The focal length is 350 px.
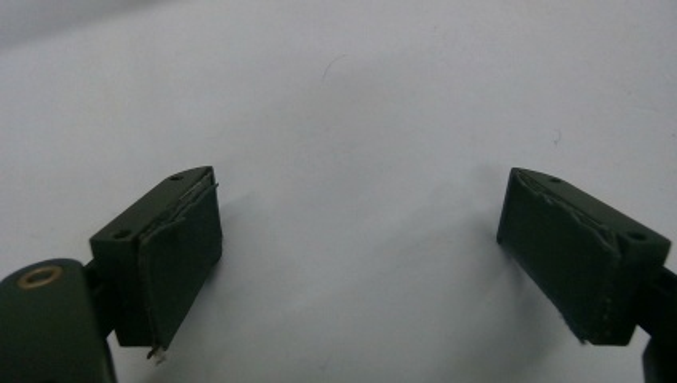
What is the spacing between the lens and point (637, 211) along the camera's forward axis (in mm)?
109

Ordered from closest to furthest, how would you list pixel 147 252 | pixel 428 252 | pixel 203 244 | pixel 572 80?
pixel 147 252
pixel 203 244
pixel 428 252
pixel 572 80

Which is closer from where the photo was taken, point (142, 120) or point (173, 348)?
point (173, 348)

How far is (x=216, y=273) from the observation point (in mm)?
97

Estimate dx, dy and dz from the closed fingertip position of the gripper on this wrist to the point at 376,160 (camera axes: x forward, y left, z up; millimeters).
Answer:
(1, -2, 17)

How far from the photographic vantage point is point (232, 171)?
11.0cm

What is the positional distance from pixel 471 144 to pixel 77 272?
0.368 feet

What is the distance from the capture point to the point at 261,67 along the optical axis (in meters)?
0.129

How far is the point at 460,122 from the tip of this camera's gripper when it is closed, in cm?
4.6

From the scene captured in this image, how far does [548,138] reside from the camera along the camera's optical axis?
0.119m

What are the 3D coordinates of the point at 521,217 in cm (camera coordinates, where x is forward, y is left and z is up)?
(8.5, -4.5, -0.7)

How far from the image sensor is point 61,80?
0.124 m

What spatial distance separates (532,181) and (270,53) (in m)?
0.101

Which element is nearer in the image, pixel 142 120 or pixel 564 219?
pixel 564 219

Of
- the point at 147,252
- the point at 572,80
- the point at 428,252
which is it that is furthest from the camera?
the point at 572,80

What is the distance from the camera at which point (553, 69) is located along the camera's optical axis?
5.23 inches

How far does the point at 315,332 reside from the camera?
91mm

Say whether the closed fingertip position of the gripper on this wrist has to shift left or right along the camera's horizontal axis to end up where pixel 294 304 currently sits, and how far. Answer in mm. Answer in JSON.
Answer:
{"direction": "left", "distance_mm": 22}

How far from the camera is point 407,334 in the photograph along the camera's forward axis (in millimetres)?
92

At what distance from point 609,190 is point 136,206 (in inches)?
5.35

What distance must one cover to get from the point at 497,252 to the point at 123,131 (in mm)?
126

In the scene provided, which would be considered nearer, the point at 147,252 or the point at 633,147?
the point at 147,252

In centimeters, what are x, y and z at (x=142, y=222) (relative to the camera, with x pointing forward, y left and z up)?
(6.4, 3.6, -0.6)

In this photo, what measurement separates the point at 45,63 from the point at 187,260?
4.37 inches

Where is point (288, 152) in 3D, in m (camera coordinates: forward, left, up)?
(0.114, 0.016, 0.013)

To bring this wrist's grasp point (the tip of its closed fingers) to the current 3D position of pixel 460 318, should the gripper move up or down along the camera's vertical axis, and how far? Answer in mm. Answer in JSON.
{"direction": "down", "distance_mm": 28}

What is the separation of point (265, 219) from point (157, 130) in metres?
0.050
